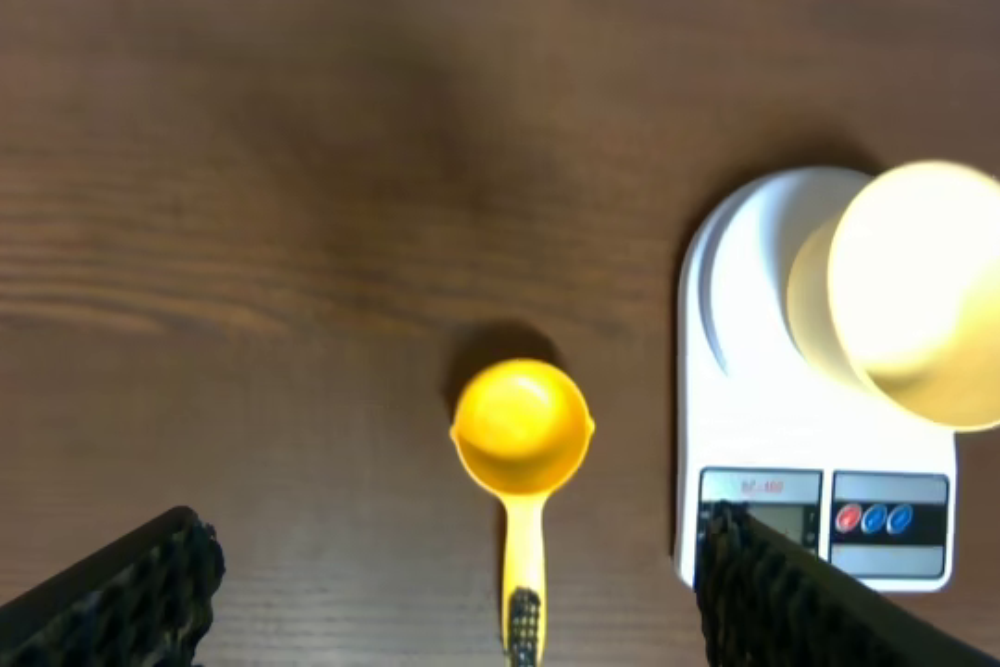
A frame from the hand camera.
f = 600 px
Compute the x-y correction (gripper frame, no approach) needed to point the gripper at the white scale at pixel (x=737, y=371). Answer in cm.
Right 13.5 cm; down 7.4 cm
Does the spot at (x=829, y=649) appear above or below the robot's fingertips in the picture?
Below
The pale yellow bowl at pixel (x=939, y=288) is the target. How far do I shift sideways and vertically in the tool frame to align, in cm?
Right 23.2 cm; down 3.5 cm
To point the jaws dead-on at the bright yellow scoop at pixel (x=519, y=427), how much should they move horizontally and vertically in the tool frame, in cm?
Right 2.8 cm; down 10.6 cm
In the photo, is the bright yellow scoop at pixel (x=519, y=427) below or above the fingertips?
Above
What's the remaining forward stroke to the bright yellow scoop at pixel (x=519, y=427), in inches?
7.3 in
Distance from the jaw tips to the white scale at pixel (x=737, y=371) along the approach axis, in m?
0.188 m
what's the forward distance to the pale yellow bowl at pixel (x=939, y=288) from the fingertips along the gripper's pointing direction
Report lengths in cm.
20.1 cm
